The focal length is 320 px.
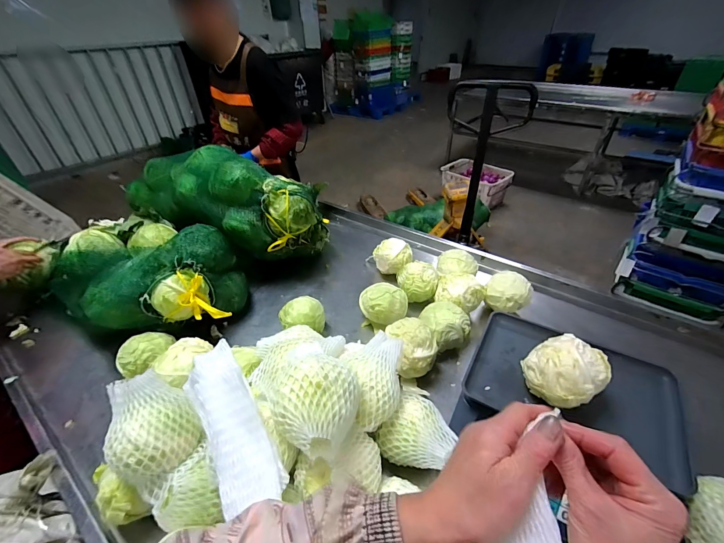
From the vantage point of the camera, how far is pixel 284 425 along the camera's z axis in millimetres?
447

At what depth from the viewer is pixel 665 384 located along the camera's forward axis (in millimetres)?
556

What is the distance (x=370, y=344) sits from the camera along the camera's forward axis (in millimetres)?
592

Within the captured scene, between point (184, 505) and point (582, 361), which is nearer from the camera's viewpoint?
point (184, 505)

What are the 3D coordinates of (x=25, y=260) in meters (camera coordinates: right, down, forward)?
(-0.901, -0.027, 0.876)

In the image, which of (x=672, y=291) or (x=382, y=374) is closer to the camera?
(x=382, y=374)

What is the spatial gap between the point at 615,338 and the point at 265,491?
92.6cm

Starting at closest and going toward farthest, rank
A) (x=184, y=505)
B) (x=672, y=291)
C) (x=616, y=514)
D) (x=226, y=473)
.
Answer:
(x=616, y=514) → (x=226, y=473) → (x=184, y=505) → (x=672, y=291)

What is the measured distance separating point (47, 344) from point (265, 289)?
557 mm

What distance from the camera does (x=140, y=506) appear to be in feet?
1.579

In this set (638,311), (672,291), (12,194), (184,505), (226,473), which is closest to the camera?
(226,473)

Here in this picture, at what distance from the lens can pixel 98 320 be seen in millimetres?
692

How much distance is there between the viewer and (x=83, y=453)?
0.615 m

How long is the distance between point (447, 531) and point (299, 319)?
23.31 inches

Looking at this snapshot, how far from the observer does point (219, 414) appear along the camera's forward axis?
0.416 metres

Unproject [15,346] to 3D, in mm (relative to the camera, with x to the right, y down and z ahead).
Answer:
(-874, 191, 819)

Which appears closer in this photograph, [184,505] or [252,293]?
[184,505]

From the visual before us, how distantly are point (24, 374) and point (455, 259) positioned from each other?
3.599ft

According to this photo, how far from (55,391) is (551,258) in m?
2.374

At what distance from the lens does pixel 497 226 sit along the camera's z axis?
8.061ft

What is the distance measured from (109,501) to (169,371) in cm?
19.3

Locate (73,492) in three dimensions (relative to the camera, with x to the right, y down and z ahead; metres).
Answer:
(-0.475, 0.364, 0.529)

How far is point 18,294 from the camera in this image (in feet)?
2.941
